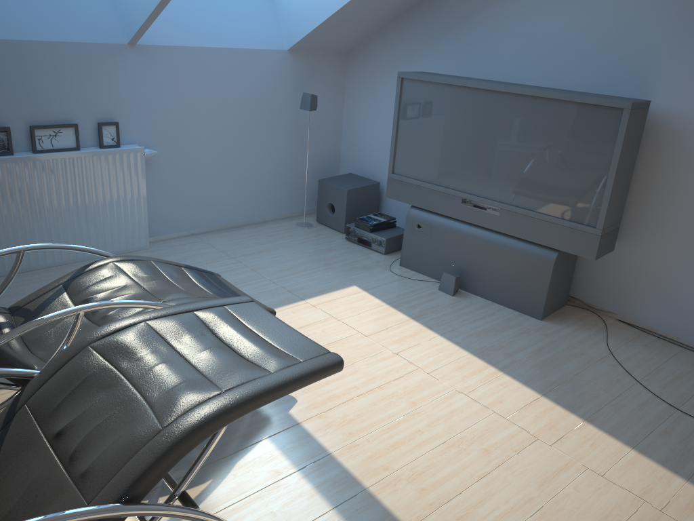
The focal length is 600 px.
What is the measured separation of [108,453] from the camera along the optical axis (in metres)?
1.65

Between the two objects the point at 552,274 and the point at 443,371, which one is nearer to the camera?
the point at 443,371

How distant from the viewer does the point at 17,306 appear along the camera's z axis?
110 inches

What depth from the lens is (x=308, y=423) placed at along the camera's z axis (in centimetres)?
279

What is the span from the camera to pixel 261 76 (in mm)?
5032

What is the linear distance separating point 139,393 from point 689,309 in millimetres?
3349

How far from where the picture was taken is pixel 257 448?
2.61m

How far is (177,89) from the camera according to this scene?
4.58 metres

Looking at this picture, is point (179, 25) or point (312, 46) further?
point (312, 46)

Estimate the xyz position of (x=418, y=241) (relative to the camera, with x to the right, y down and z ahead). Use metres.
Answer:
(0.54, -0.15, 4.57)

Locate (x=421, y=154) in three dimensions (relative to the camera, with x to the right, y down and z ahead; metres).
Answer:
(0.55, -0.78, 4.43)

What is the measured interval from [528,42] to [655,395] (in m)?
2.47

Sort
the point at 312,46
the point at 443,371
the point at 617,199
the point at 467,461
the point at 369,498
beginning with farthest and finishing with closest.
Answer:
the point at 312,46, the point at 617,199, the point at 443,371, the point at 467,461, the point at 369,498

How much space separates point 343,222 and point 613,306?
7.59ft

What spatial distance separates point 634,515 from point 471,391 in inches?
37.6

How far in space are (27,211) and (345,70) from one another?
119 inches

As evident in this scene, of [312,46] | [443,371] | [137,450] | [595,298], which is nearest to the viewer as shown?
[137,450]

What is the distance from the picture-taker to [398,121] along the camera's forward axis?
14.8 feet

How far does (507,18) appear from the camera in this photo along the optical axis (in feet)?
14.0

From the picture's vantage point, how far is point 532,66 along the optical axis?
4.20 m

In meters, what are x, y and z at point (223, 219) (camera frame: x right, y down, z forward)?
(-1.07, -0.36, 5.23)

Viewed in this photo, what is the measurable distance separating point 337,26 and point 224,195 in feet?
5.51
